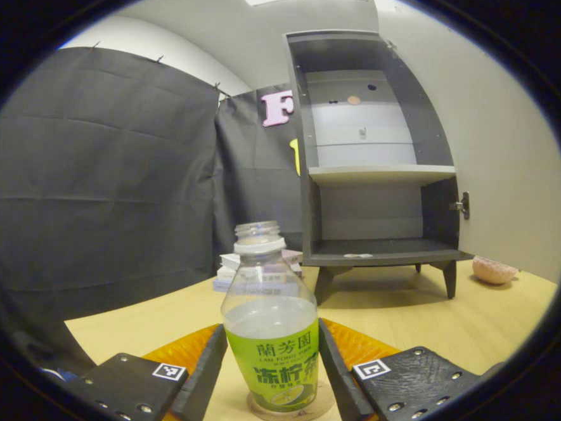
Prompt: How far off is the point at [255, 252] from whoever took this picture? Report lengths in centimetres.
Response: about 12.4 cm

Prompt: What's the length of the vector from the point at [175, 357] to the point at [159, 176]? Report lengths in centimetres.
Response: about 110.1 cm

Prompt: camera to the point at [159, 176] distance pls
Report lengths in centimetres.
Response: about 94.9 cm

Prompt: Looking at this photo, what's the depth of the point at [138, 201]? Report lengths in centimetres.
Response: about 83.0 cm

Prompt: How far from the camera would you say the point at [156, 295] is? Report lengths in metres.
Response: about 0.825 m

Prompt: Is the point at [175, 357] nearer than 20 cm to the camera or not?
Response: yes

